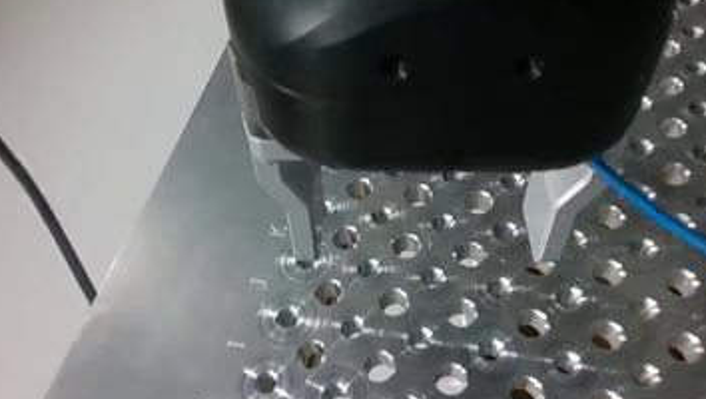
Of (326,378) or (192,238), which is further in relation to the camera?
(192,238)

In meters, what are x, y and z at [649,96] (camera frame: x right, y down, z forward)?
(0.105, -0.036, 0.211)

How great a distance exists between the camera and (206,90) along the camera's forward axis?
0.242 m

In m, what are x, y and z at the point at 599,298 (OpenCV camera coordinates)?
(0.071, 0.028, 0.171)

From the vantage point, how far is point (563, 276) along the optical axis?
0.176m

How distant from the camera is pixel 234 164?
0.713 ft

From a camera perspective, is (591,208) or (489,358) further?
(591,208)

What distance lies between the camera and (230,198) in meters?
0.209

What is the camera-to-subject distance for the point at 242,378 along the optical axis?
6.74 inches

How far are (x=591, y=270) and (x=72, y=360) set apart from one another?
0.155 meters

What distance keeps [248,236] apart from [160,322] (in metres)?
0.037

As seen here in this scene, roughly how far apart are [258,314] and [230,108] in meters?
0.088

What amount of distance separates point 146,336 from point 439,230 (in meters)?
0.094

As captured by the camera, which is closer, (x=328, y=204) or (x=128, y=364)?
(x=128, y=364)

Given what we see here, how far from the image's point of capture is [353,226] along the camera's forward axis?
0.643ft

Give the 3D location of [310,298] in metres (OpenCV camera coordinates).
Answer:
(-0.013, 0.030, 0.183)

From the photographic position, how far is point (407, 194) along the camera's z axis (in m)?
0.201

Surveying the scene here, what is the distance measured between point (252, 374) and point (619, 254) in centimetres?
11.3

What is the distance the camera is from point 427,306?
177mm

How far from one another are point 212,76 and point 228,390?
0.129m

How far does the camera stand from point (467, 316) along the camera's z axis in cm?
17.3
